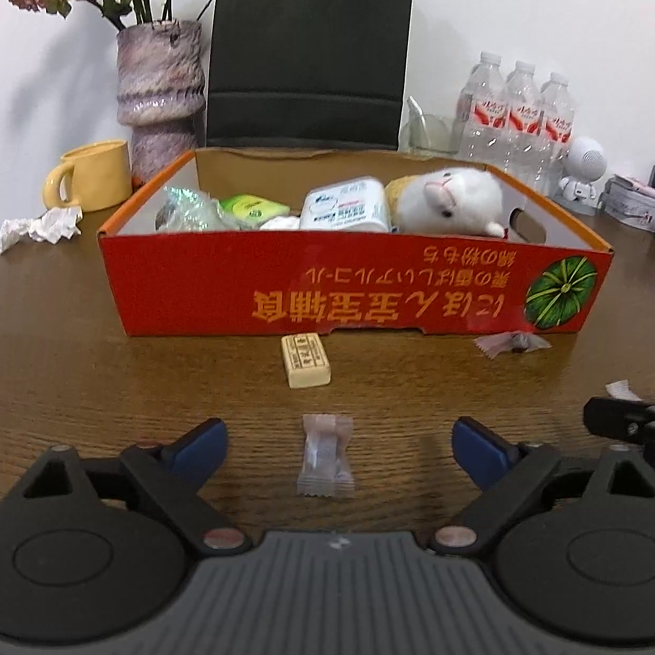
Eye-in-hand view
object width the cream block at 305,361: 2.3 centimetres.
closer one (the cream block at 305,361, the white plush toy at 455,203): The cream block.
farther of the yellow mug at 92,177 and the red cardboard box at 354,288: The yellow mug.
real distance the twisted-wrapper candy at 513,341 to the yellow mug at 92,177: 48.8 centimetres.
